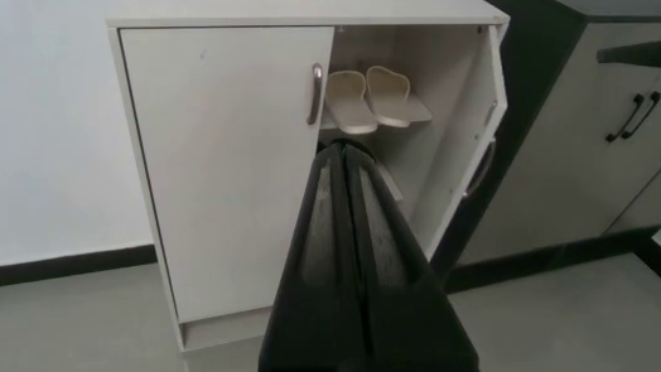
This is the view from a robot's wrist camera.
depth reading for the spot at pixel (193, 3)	45.8 centimeters
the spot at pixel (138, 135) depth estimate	49.7 centimeters
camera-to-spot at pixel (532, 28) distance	72.1 centimeters
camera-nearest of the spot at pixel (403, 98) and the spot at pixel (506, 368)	The spot at pixel (403, 98)
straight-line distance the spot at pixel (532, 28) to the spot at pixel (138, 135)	65.8 centimeters
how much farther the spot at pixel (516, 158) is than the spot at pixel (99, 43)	12.6 centimeters
